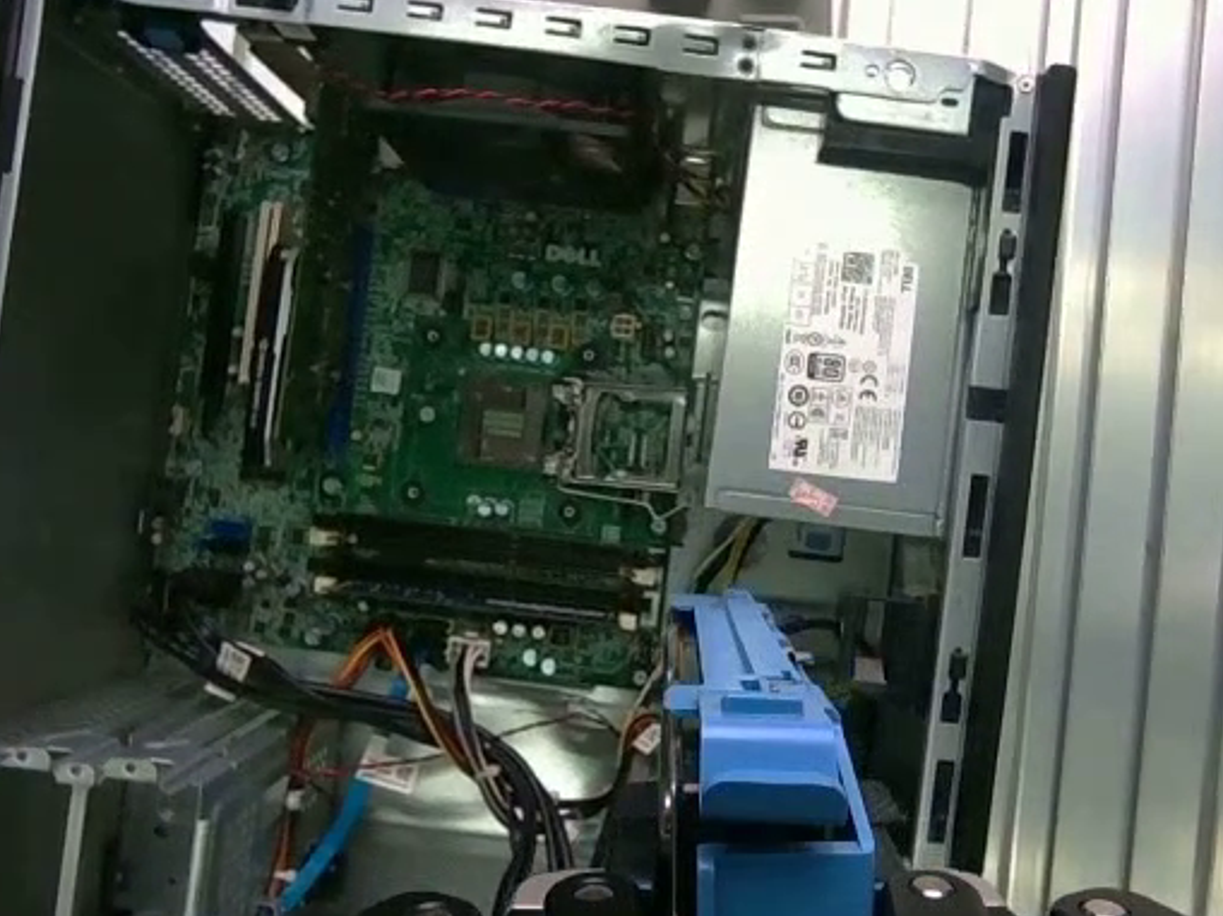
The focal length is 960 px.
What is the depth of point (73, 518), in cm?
37.0
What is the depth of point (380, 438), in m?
0.45
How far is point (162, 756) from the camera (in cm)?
33.2
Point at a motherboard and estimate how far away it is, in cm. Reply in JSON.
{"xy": [436, 400], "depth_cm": 45.3}
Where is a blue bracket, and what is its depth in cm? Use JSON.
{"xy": [789, 876], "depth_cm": 11.5}
